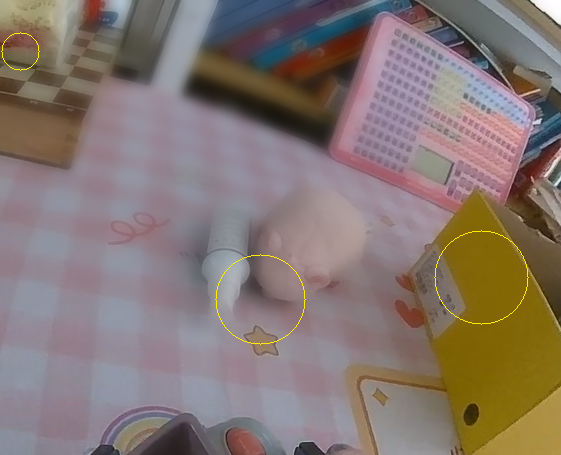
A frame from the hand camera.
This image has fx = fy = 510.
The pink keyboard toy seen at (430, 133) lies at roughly 702 mm from the camera.
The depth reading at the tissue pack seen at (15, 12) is 367 mm.
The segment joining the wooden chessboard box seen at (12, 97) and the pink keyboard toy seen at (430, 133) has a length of 544 mm.
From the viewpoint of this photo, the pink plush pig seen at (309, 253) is 355 mm away.
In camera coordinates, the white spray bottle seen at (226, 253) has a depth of 350 mm.
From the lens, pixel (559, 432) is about 339 mm away.
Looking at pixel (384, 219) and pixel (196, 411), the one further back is pixel (384, 219).
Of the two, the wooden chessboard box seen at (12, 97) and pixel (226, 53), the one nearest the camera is the wooden chessboard box seen at (12, 97).
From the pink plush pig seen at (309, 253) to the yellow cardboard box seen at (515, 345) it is 172 mm.
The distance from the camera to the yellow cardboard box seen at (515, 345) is 350 mm.
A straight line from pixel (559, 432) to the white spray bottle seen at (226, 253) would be 297 mm long.
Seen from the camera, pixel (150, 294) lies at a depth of 331 mm.
